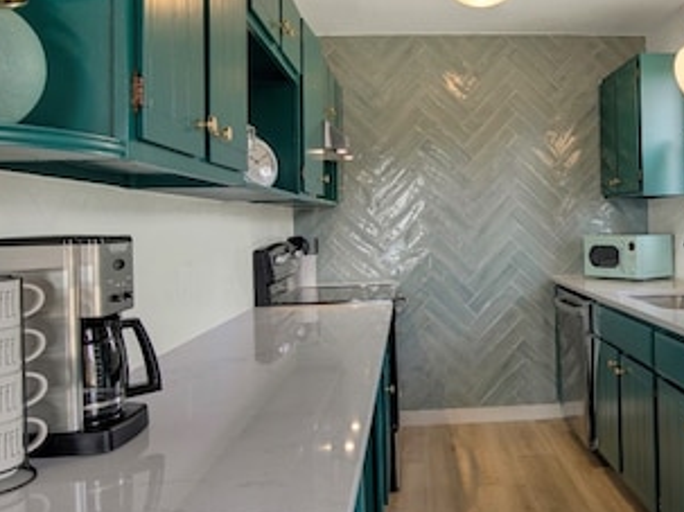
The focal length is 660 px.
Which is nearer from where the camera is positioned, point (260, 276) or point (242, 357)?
point (242, 357)

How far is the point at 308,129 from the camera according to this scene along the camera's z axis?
2899mm

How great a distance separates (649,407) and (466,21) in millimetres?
2502

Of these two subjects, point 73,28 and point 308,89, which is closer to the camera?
point 73,28

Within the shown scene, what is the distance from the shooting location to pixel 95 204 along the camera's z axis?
1.87 metres

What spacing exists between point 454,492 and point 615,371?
0.97 meters

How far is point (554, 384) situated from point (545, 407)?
0.52 feet

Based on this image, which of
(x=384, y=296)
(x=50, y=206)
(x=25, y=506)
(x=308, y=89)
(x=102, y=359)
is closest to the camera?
(x=25, y=506)

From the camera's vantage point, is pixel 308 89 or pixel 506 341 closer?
pixel 308 89

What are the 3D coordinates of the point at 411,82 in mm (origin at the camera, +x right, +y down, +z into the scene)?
(468, -1133, 4192)

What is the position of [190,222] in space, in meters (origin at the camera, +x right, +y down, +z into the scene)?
(-0.54, -0.13, 2.59)

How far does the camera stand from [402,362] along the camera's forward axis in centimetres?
424

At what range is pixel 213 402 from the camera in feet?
5.43

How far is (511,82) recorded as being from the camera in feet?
13.5

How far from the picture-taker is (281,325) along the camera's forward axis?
283 centimetres

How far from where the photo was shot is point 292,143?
9.14 ft

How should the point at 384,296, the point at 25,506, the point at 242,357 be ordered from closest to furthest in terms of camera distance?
1. the point at 25,506
2. the point at 242,357
3. the point at 384,296

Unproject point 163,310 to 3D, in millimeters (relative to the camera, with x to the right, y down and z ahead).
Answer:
(-548, 166, 2271)

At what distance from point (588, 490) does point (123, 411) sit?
96.1 inches

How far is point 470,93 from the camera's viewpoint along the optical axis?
4.14m

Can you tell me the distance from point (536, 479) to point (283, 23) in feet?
8.06

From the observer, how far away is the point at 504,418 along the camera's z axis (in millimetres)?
4200

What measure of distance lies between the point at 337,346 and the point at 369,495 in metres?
0.61
